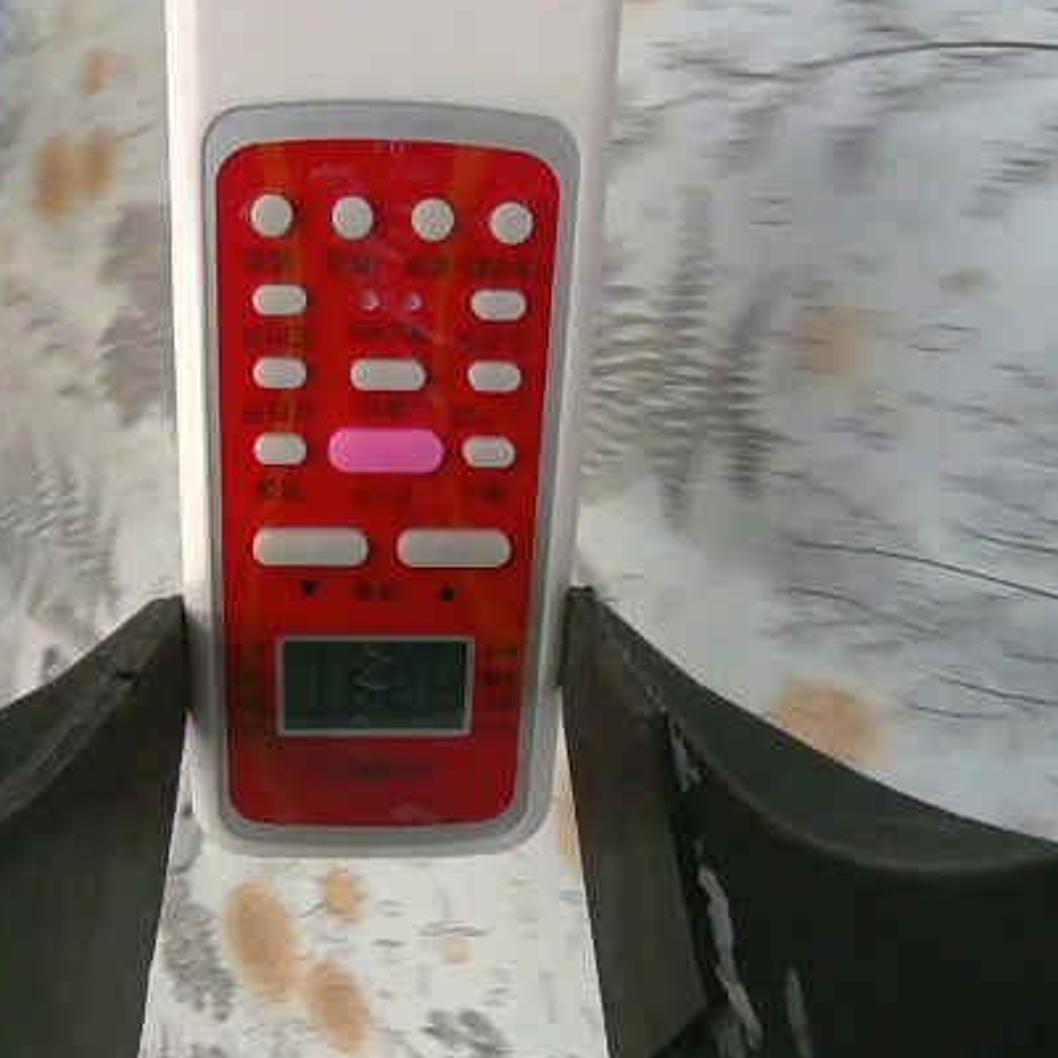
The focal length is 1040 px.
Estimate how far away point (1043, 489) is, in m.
0.184
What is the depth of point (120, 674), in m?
0.110
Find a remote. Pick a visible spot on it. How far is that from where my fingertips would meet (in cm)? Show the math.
Where the fingertips would meet: pixel (381, 620), depth ≈ 14.9 cm
Remote: pixel (394, 27), depth ≈ 11.0 cm
Forward = object depth - fingertip depth = 11.0 - 14.9 = -3.9 cm
Right of the fingertips ≈ 0.2 cm
Down from the fingertips ≈ -6.8 cm
Straight-line distance = sqrt(forward^2 + right^2 + down^2) = sqrt((-3.9)^2 + 0.2^2 + (-6.8)^2) = 7.8 cm
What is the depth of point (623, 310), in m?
0.246
